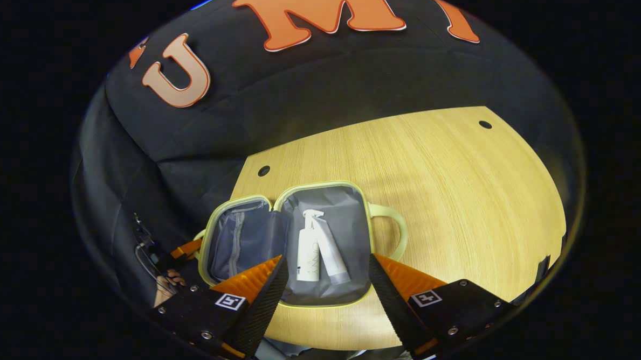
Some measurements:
* **which nearer pixel 255,256 or pixel 189,148:** Pixel 255,256.
* **pixel 202,132 z distance from camera:** 0.491 meters.
* **camera proximity pixel 312,286 vs pixel 430,133:** Pixel 312,286.
